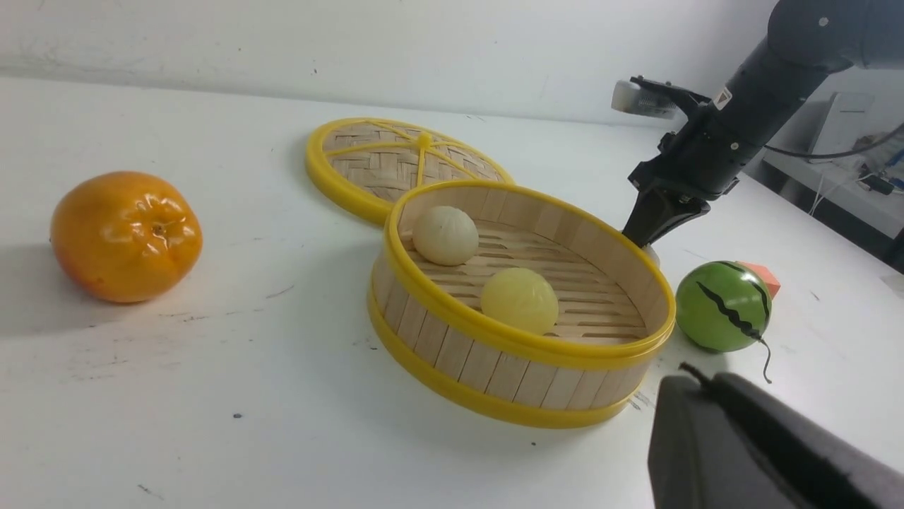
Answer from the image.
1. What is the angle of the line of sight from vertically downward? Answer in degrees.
About 60 degrees.
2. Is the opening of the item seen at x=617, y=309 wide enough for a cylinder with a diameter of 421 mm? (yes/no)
No.
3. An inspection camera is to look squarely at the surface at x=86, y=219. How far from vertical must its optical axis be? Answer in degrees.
About 52 degrees.
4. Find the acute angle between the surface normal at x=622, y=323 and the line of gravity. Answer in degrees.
About 10 degrees.
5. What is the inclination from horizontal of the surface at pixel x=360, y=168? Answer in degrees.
About 16 degrees.
